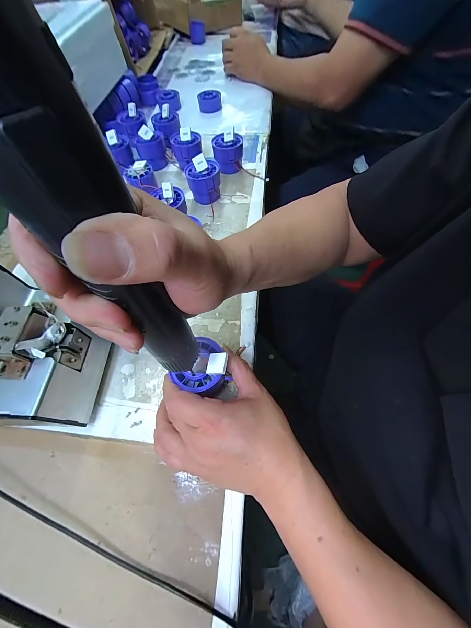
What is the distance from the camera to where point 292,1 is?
0.808 m

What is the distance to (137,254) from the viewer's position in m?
0.084

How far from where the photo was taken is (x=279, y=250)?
21.8cm

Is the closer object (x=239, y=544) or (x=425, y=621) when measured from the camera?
(x=425, y=621)

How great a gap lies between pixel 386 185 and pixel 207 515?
348mm

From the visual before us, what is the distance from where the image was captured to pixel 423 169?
20.4 centimetres

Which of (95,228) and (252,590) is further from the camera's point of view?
(252,590)

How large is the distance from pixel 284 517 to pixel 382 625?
0.078 meters

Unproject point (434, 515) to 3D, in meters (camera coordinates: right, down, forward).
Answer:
(0.151, 0.153, 0.186)

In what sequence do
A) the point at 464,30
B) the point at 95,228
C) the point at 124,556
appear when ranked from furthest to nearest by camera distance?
the point at 464,30
the point at 124,556
the point at 95,228

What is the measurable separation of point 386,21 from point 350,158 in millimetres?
239

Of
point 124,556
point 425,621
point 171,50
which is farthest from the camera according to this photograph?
point 171,50

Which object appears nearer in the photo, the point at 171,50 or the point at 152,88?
the point at 152,88

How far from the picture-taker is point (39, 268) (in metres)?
0.096

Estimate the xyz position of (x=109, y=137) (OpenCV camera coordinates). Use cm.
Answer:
(-23.1, -32.5, 45.2)

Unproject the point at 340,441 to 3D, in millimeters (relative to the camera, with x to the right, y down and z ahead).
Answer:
(118, 143, 275)

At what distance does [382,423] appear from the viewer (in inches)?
9.19

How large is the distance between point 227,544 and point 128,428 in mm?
141

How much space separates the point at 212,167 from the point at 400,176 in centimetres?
28.4

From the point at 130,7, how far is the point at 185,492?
1.173m

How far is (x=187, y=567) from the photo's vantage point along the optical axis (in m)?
0.204

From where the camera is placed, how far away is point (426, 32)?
423mm

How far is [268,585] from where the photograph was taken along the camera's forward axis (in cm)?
70.5
